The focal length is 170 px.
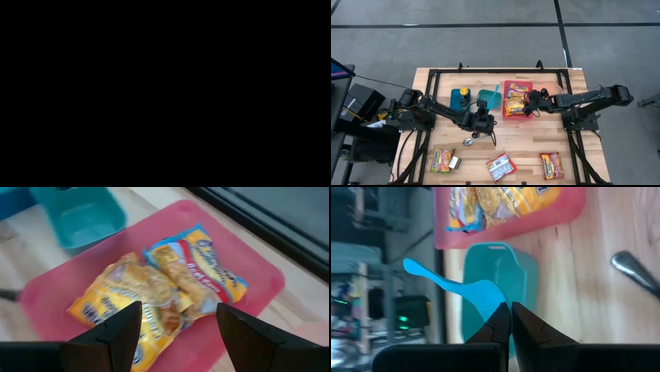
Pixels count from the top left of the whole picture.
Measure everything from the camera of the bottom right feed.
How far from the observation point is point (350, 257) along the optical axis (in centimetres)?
305.6

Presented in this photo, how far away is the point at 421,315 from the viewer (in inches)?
103.77

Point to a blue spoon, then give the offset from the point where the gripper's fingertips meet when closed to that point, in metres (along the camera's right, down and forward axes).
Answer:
(454, 285), offset (-0.044, -0.016, 0.029)

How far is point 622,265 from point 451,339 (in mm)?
376

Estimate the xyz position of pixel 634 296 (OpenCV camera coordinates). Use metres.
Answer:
(0.128, 0.014, 0.152)

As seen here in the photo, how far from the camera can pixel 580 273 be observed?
7.38 inches

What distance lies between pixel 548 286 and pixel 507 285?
7.0 centimetres

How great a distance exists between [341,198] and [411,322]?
2510 millimetres

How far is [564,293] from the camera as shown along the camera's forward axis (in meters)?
0.201

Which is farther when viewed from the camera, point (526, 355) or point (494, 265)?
point (494, 265)

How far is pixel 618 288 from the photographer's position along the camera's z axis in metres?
0.161

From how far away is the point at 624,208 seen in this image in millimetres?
158

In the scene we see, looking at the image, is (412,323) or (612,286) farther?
(412,323)

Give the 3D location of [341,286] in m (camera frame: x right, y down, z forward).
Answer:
(-2.454, 0.084, 2.609)

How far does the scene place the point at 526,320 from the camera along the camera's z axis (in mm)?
78

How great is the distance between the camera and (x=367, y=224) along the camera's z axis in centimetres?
307.7

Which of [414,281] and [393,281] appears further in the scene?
[414,281]

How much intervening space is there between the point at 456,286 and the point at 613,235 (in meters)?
0.160
